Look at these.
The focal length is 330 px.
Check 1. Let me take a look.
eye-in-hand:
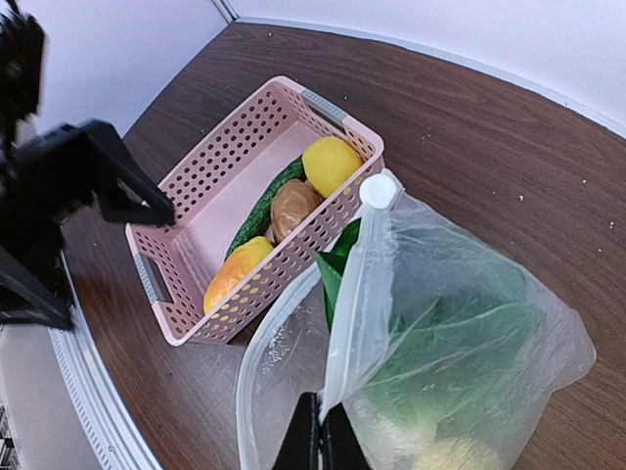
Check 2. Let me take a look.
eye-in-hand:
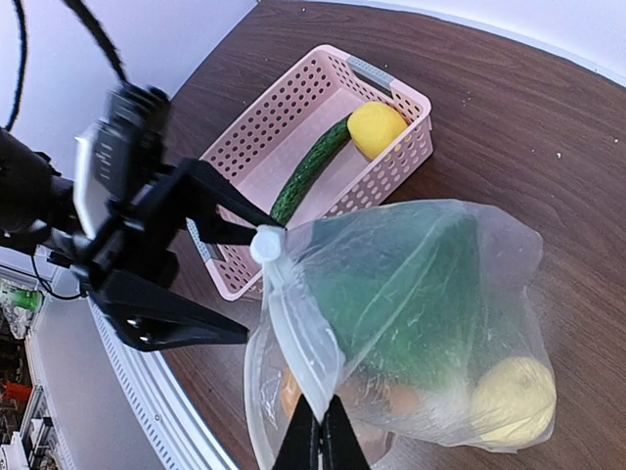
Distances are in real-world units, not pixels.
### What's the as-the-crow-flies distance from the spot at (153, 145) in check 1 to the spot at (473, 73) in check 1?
roughly 23.5 in

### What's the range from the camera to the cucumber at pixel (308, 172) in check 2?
Estimated at 16.4 in.

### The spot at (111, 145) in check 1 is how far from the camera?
6.0 in or so.

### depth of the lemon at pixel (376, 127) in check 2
Around 13.6 in.

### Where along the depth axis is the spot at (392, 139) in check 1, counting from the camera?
It's 15.7 in away.

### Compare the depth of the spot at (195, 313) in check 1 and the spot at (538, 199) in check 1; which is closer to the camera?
The spot at (538, 199) in check 1 is closer to the camera.

